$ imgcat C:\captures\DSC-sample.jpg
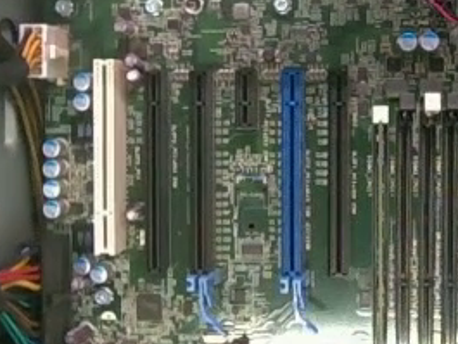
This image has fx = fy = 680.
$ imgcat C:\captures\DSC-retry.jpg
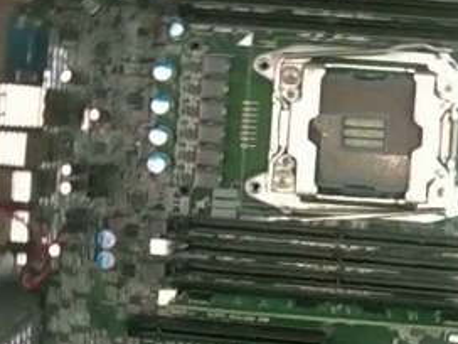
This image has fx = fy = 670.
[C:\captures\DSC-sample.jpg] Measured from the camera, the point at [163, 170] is 317 mm away.
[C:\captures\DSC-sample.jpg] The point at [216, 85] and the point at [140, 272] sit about 93 mm from each other.
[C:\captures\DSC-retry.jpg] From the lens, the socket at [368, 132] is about 296 mm away.
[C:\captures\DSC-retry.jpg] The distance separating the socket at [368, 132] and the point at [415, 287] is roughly 74 mm.
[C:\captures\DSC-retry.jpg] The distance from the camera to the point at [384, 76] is 294 mm.
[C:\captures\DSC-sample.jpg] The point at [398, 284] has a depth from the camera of 299 mm.
